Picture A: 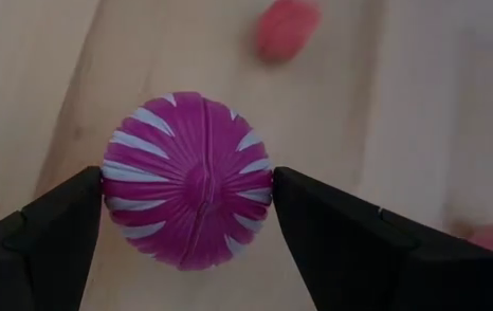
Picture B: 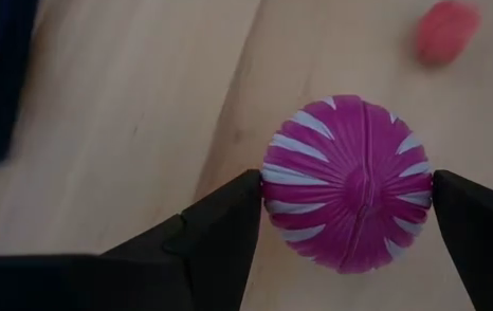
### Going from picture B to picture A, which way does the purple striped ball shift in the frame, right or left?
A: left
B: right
A

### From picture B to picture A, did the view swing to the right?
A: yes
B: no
A

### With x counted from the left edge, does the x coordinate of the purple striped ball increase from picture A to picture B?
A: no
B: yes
B

